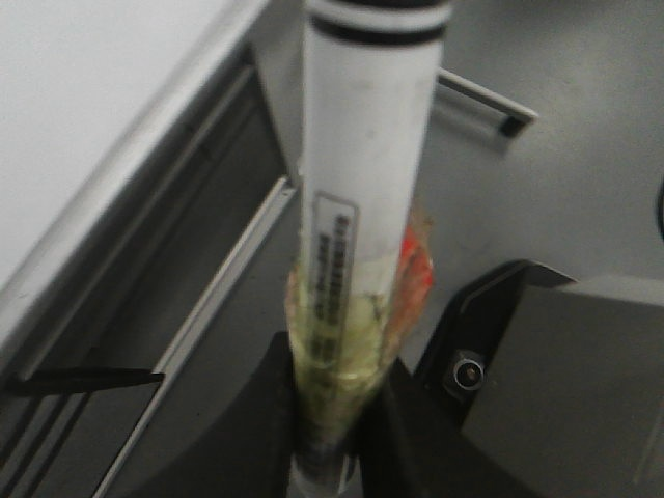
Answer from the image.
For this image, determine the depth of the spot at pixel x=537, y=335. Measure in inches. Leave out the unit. 30.3
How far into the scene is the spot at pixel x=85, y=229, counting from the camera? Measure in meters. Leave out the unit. 0.284
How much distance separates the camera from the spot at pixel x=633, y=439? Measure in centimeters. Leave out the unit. 51.4
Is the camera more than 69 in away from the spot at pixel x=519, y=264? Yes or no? No
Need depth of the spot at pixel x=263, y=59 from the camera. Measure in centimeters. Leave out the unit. 44.9
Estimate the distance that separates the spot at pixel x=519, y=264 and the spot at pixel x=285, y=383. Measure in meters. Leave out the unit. 0.983
